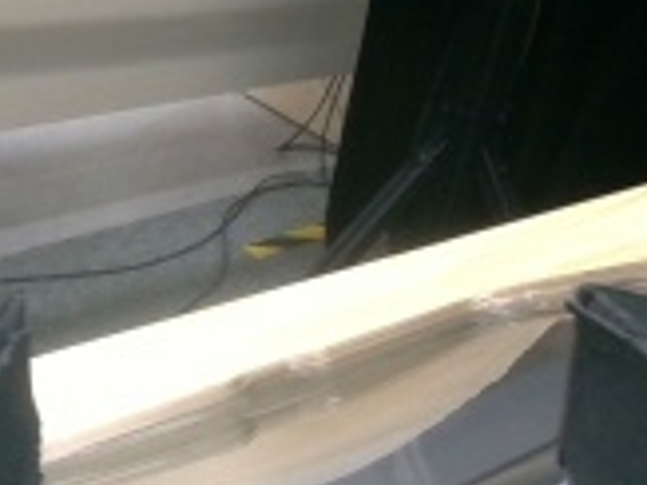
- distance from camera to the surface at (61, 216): 1.62 m
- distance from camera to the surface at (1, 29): 1.26 m
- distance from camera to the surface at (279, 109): 2.09 m
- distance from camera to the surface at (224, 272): 1.58 m
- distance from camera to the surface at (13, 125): 1.35 m
